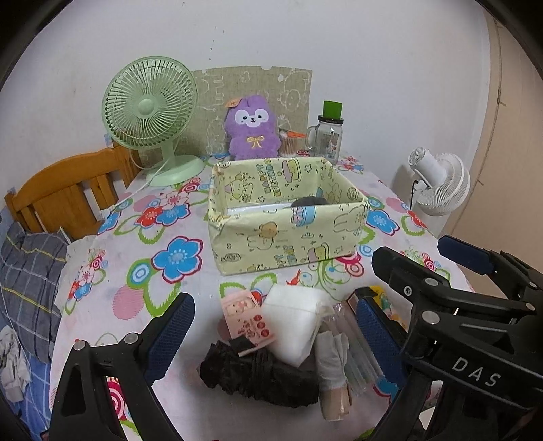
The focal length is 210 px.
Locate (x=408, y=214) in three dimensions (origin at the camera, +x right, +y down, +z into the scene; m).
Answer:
(0.305, -0.050, 0.400)

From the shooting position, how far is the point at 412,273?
8.8 centimetres

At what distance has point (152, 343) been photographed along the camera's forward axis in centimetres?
6.5

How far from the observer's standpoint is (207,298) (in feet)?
0.806

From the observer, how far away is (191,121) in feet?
1.738

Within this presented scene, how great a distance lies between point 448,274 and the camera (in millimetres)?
272

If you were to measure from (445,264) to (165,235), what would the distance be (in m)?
0.514

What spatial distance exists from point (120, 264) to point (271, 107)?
0.575 m

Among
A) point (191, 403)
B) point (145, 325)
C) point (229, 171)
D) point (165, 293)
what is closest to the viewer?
point (191, 403)

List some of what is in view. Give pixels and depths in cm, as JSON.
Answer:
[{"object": "yellow box", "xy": [285, 234], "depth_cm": 23.3}]

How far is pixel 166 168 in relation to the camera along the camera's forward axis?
19.07 inches

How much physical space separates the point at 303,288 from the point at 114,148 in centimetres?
67.3

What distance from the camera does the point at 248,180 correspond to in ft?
1.111

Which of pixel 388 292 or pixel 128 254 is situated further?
pixel 128 254

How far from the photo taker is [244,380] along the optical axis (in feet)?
0.497

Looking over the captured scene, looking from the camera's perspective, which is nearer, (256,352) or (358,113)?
(256,352)

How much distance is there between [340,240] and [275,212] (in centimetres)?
10.5

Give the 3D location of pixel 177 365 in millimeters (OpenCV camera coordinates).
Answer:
(-104, 140, 177)
